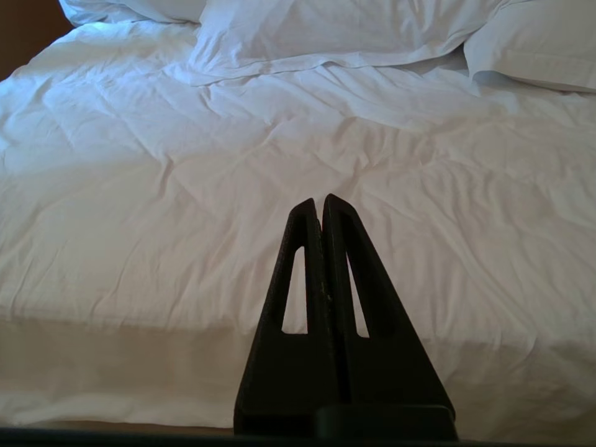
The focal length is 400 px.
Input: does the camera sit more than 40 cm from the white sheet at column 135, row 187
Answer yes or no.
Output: Yes.
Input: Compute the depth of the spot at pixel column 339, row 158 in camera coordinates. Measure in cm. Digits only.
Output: 69.5
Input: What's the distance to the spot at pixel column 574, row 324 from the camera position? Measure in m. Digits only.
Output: 0.472
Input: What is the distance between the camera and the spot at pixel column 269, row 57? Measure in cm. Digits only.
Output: 95.6
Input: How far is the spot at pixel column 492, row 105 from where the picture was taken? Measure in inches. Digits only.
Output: 32.7
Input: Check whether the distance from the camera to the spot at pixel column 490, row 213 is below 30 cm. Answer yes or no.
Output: No.
